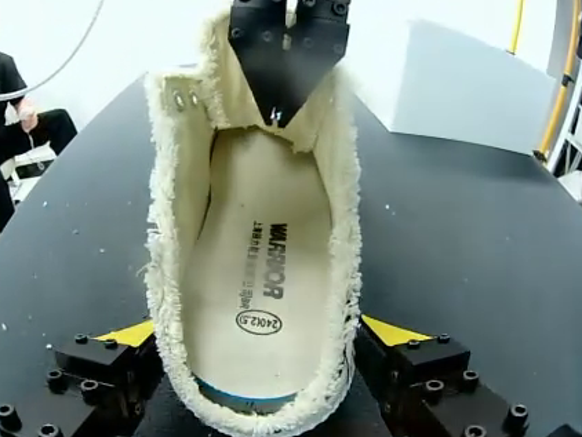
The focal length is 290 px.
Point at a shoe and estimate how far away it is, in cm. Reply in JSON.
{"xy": [255, 240], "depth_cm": 12.4}
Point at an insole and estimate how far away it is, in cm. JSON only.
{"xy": [255, 279], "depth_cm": 11.3}
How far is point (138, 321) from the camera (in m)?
0.132
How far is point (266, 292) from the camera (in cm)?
10.8
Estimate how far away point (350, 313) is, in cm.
8.7
